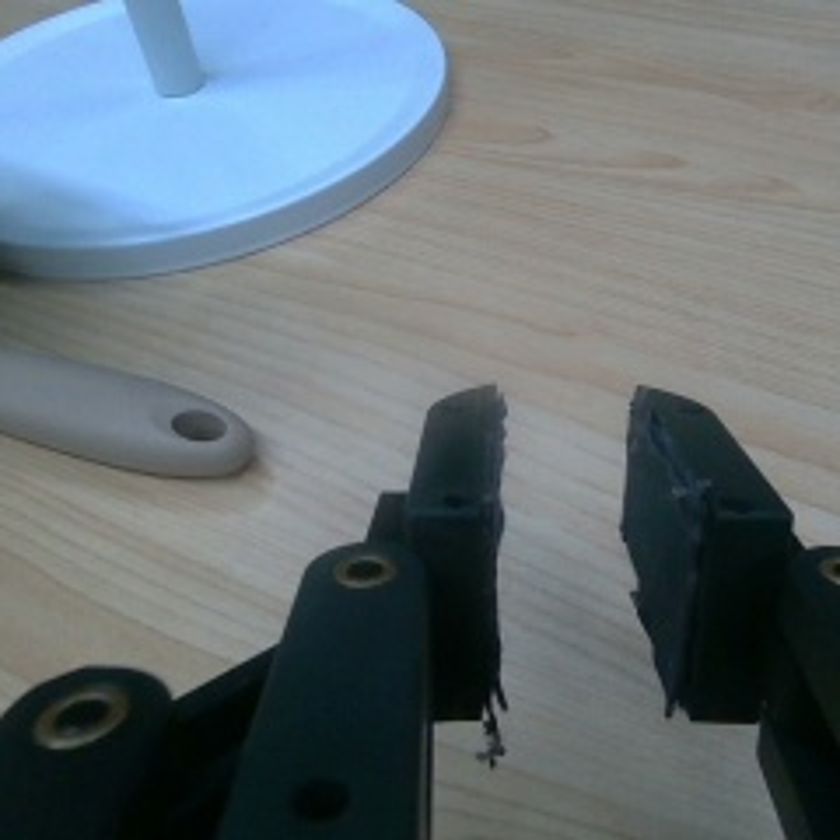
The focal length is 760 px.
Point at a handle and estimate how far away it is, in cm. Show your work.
Position in the image: (117, 418)
Edges: (35, 443), (54, 358)
Apparent size = √((54 − 35)² + (443 − 358)²) = 87 px
Physical size ≈ 2.2 cm
Depth = focal length × physical size ÷ apparent size = 760 × 2.2 ÷ 87 = 19.2 cm
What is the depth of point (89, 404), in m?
0.18
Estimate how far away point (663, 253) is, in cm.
23.4
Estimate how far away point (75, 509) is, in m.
0.18
